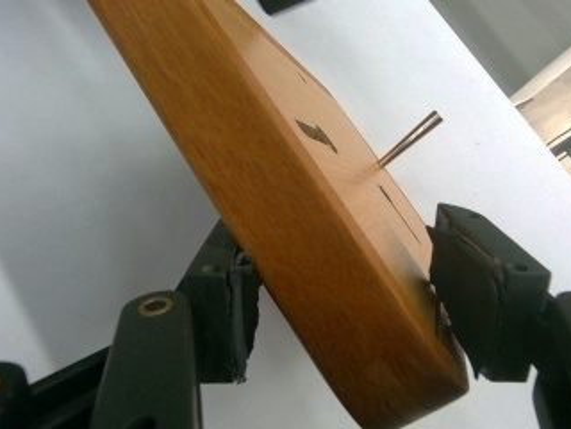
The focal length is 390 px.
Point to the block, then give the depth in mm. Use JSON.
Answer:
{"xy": [295, 195], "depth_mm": 71}

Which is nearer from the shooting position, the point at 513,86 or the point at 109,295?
the point at 109,295

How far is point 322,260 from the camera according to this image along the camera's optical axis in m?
0.070

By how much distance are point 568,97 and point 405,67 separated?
2.942 metres

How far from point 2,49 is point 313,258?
0.605 feet

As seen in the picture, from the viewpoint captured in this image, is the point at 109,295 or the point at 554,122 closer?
the point at 109,295

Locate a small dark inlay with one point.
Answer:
(316,134)

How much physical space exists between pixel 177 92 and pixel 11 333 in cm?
10.9

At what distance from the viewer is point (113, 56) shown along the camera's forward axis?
202mm

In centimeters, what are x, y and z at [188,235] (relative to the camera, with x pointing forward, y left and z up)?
(17.6, 4.3, -0.9)

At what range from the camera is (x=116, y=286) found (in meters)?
0.154

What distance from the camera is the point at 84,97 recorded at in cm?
18.5

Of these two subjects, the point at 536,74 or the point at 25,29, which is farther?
the point at 536,74

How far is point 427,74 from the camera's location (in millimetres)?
352

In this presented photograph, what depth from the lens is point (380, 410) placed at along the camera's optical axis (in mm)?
69

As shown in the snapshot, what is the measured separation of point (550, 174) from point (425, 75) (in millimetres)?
166

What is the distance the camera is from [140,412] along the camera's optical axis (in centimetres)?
4.9

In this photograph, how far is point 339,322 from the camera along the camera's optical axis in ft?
0.229

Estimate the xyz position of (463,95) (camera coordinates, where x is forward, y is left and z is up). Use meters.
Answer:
(0.366, -0.174, 0.116)
